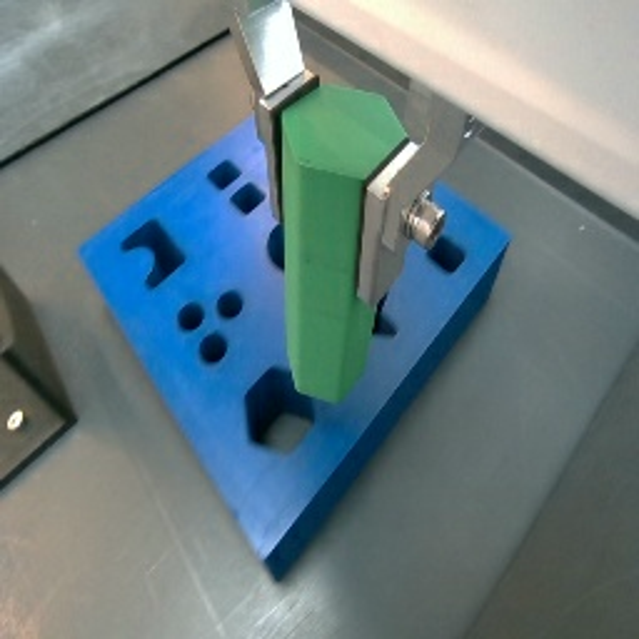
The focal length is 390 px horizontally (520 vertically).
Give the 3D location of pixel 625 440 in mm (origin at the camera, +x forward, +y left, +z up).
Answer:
(230, -186, -54)

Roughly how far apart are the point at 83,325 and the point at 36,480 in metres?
0.098

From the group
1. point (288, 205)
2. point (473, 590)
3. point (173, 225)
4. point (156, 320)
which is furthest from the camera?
point (173, 225)

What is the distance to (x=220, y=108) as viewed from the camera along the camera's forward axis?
45.5cm

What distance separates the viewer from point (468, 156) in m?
0.390

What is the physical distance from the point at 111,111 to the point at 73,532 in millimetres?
377

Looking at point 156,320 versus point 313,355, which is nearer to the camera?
point 313,355

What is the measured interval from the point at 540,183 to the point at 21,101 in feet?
1.817

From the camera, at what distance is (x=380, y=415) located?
0.227 m

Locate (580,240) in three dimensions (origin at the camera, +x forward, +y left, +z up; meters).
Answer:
(0.332, -0.230, 0.051)

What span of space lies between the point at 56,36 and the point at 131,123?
11.0 cm

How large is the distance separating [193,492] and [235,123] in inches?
12.27

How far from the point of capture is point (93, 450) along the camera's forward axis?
27.3 centimetres

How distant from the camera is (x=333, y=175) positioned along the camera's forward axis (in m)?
0.115

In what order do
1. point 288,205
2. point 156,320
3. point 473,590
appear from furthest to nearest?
point 156,320 → point 473,590 → point 288,205

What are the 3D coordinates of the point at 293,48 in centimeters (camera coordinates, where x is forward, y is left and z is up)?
(13.1, 0.6, 6.9)

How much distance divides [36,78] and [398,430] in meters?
0.487

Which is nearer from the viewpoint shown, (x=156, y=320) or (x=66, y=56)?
(x=156, y=320)

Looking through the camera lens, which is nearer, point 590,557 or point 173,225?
point 590,557

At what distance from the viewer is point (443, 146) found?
0.332 ft

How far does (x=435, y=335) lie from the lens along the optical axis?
0.241 m

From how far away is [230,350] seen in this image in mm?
244

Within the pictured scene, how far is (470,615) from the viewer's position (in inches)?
8.50
